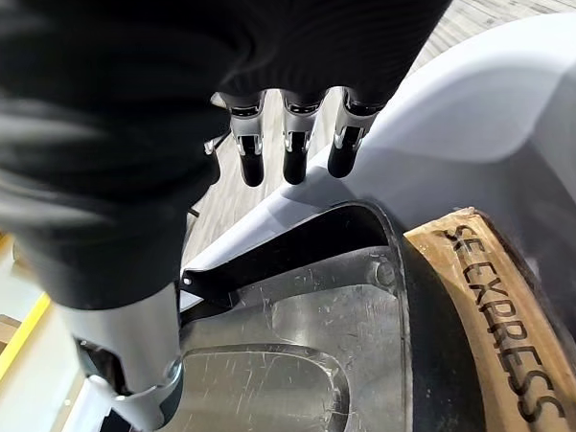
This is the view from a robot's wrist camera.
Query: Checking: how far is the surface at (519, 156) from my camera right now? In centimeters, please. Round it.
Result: 15
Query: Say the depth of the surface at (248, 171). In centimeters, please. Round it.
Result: 18
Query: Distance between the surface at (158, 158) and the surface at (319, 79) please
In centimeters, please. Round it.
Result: 5
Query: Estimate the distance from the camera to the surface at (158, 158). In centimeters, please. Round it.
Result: 5
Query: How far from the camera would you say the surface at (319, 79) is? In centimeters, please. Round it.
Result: 8
